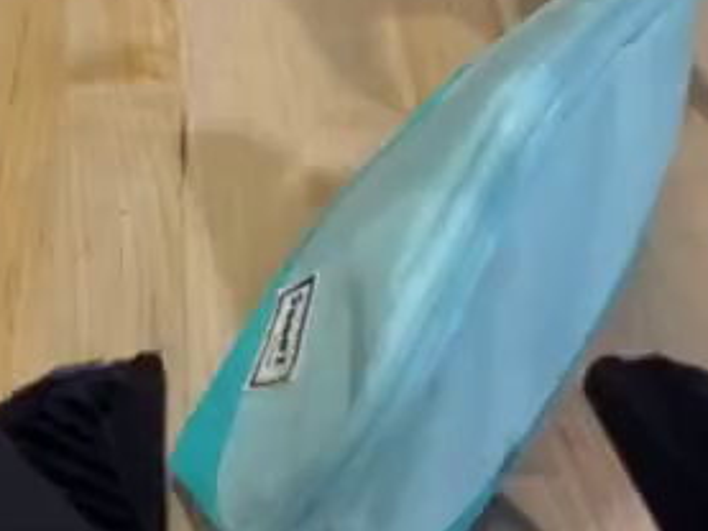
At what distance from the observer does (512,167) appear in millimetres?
236

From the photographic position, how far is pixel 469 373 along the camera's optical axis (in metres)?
0.217

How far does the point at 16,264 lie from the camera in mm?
301

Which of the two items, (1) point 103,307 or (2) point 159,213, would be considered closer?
(1) point 103,307

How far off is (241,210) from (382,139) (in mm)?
65

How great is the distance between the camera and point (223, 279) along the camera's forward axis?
31.2cm

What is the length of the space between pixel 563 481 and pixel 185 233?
14.4 cm

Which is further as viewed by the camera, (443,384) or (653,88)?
(653,88)

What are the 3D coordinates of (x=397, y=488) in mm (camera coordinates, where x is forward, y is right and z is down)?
(211, 9, 50)

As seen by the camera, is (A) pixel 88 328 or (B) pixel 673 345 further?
(B) pixel 673 345

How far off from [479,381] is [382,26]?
0.707 feet

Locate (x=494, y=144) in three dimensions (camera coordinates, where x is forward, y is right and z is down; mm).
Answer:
(235, 32, -29)

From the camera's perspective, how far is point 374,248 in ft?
0.736

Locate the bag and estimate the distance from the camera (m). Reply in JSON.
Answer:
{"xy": [458, 325], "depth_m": 0.207}

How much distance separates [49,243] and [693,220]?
229 mm

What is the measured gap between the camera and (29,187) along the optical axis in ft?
1.049

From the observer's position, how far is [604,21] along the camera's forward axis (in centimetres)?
26.8

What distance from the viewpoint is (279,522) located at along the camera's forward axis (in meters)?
0.201
